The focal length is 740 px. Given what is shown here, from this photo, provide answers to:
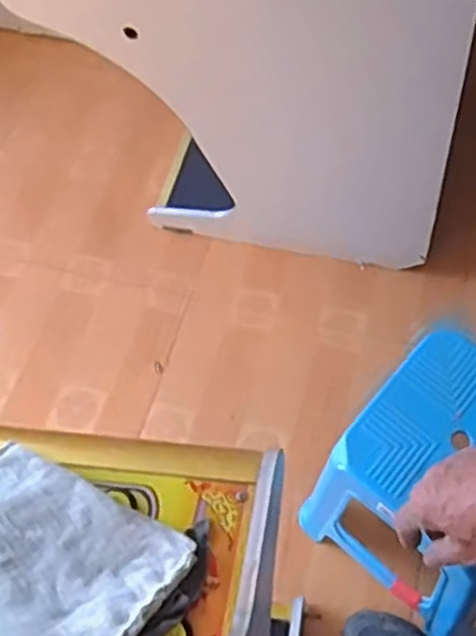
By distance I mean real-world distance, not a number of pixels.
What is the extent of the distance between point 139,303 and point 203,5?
2.519ft

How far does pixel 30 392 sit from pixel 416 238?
2.969ft

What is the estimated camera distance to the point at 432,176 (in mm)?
1334

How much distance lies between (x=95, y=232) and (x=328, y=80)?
2.657 feet

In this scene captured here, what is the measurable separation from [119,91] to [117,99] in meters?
0.03

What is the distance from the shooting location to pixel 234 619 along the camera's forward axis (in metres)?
0.70

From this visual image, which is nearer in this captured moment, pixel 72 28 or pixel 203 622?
pixel 203 622

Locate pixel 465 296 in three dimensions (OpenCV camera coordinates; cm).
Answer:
(52.9, -5.0, 165.0)

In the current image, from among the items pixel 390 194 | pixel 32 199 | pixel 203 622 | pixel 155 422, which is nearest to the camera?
pixel 203 622

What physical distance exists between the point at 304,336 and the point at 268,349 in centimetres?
8.4

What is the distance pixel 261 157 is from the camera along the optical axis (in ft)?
4.60

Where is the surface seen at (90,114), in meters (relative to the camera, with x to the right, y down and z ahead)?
(-0.378, -0.536, 1.958)

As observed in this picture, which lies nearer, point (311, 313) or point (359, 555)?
point (359, 555)

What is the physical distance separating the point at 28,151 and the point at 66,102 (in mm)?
168

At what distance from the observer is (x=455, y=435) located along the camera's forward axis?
1037mm

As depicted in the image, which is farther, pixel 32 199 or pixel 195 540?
pixel 32 199

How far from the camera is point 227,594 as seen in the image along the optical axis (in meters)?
0.72

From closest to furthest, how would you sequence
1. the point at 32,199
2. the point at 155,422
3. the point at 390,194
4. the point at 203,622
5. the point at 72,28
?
the point at 203,622
the point at 72,28
the point at 390,194
the point at 155,422
the point at 32,199

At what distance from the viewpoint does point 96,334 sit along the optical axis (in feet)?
5.67

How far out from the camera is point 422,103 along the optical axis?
3.919ft

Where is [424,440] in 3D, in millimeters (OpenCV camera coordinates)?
(271, 175, 1047)

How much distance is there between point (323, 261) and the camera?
1.65 metres

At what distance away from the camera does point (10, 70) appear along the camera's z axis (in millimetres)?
2096
